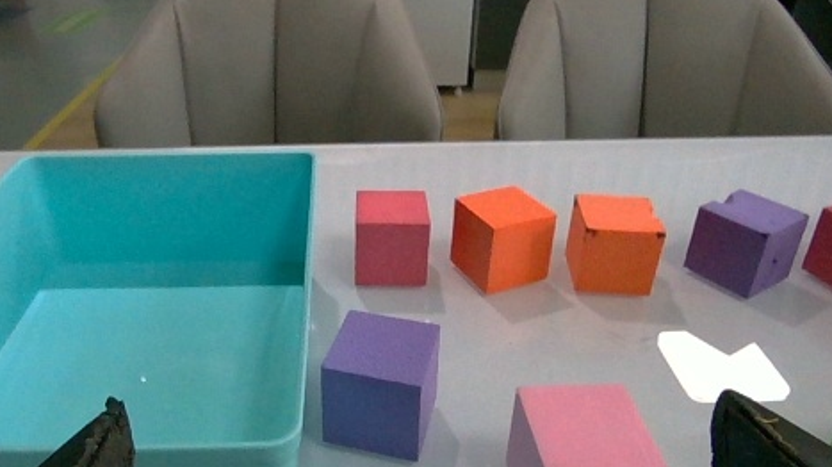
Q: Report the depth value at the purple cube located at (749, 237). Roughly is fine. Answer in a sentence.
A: From the viewpoint of this photo, the purple cube located at (749, 237) is 54 cm away.
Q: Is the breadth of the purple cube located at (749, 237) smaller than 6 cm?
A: no
